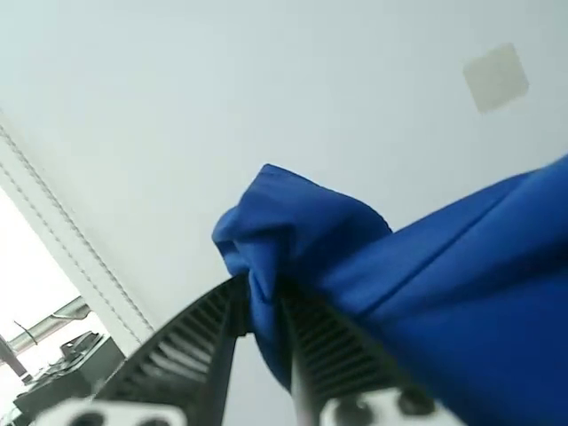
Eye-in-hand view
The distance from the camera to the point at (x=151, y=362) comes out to 9.0 cm.
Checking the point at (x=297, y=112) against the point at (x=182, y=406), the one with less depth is the point at (x=182, y=406).
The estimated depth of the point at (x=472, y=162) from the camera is 50.1 cm.
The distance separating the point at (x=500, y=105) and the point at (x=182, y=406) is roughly 52.9 cm.
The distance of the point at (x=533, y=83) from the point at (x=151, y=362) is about 54.5 cm.
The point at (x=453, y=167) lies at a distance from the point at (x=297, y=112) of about 20.8 cm.
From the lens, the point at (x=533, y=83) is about 48.0 cm away.
